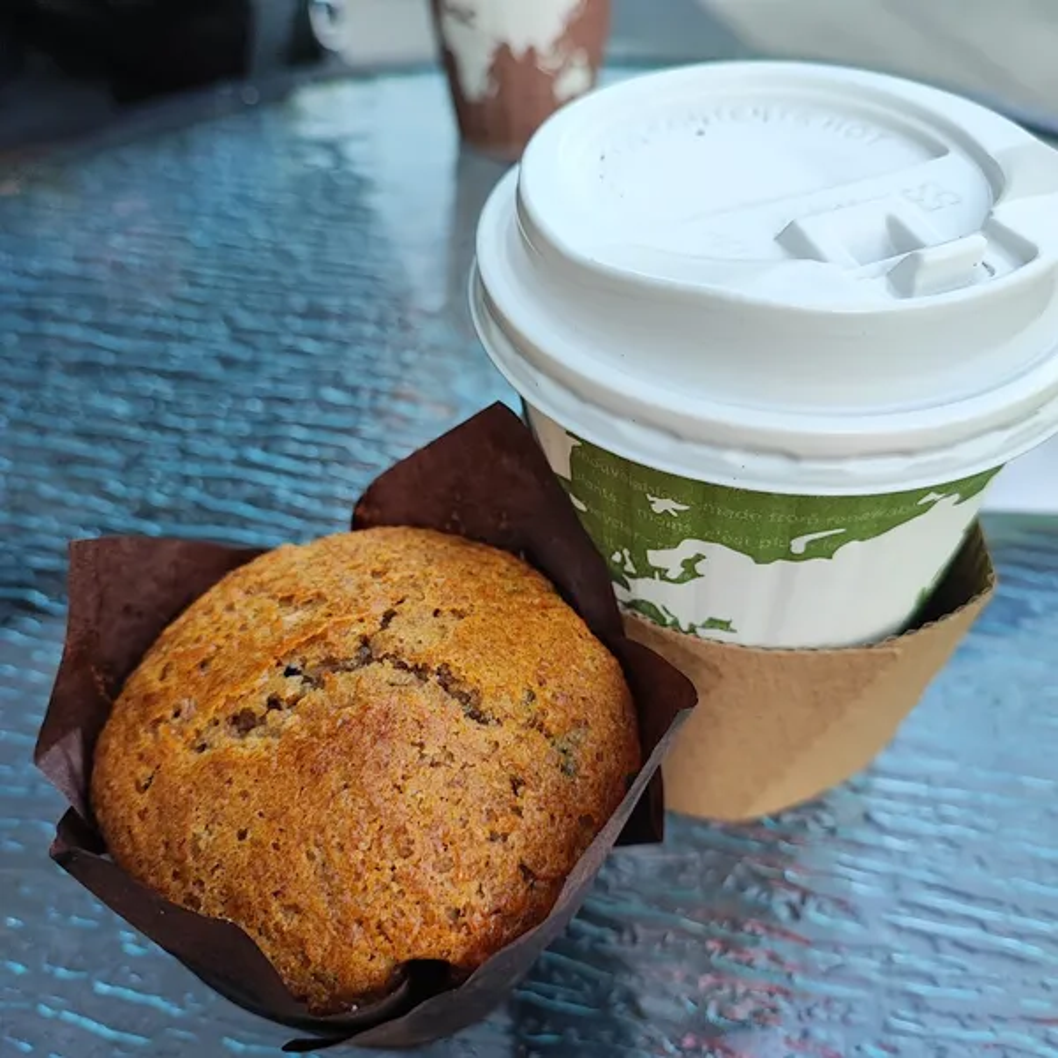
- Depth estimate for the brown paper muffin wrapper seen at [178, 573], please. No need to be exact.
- 0.25 m
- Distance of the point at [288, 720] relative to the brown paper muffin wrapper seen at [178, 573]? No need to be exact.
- 0.04 m
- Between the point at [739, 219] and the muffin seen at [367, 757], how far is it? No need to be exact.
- 0.09 m
